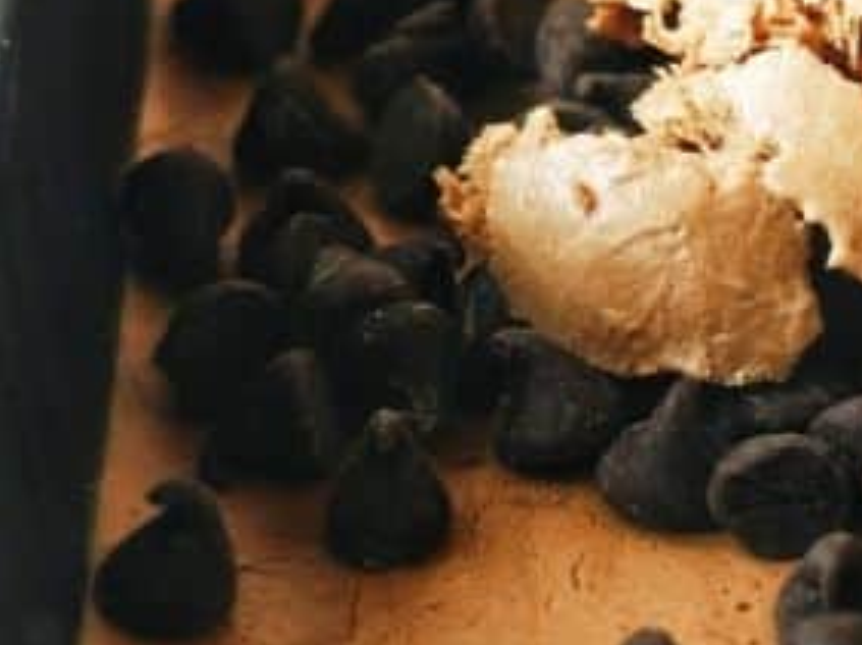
Can you tell how far the chocolate chip located at column 386, row 499 is from the camera?
[A] 20.5 cm
[B] 7.0 cm
[C] 34.9 cm
[D] 12.0 cm
=> C
Can you tell how far the point at column 680, row 502 is from the camera?
[A] 50.1 cm
[B] 35.1 cm
=> B
Can you tell how far the point at column 129, row 187 is from the camera?
[A] 18.7 cm
[B] 37.2 cm
[C] 9.4 cm
=> B
Can you tell how far the point at column 729, row 450 is from the camera?
[A] 35.3 cm
[B] 68.9 cm
=> A
Can you tell how far the point at column 820, row 236 is from the camera?
[A] 22.1 cm
[B] 36.1 cm
=> B
Measure the point at column 129, row 187 to the chocolate chip located at column 386, row 499, straight line.
[A] 1.9 cm
[B] 3.5 cm
=> B
Measure the straight-line distance from the point at column 729, row 450 to the point at column 820, row 236.
=> 1.7 cm.
